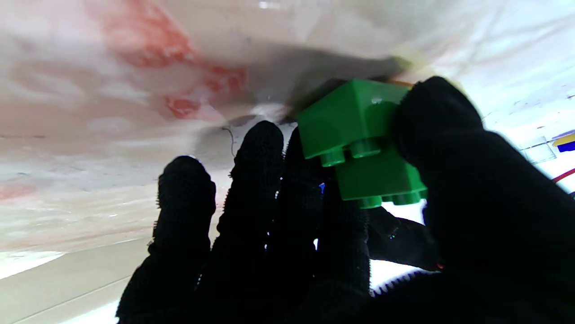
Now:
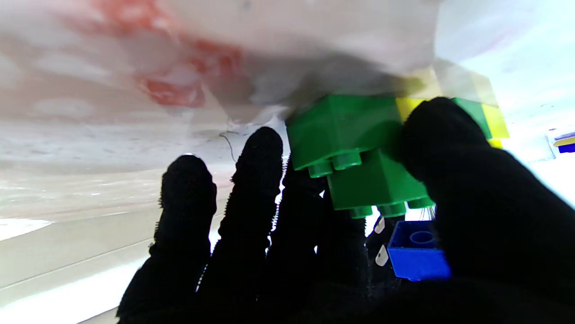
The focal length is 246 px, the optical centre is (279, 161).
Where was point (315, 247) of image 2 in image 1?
[315, 241]
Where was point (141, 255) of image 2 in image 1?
hidden
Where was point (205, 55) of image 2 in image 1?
[218, 77]
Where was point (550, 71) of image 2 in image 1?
[502, 70]
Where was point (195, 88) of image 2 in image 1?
[209, 103]
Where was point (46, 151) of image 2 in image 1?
[83, 168]
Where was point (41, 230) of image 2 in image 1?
[53, 262]
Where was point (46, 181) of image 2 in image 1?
[73, 201]
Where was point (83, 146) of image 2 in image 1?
[114, 162]
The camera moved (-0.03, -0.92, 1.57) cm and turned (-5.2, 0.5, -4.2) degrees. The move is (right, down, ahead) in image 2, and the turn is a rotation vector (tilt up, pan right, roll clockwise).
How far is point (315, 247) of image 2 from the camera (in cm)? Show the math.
In image 1: (315, 241)
Lens distortion: small
With the camera's turn undone = (315, 241) rotated by (5.2, -0.5, 4.2) degrees = (307, 219)
Disparity in y = 219 - 247 = -28 px
Pixels from centre = 219 - 161 = 58 px
Depth = (focal length · move down - pixels from centre · move ahead) / disparity = (246 · (-0.92) - 58 · 1.57) / (-28) = (-226.32 - 91.06) / (-28) = -317.38 / (-28) = 11.3 cm
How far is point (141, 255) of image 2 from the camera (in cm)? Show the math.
In image 1: hidden, so can't triangulate
Depth ≈ 38.6 cm
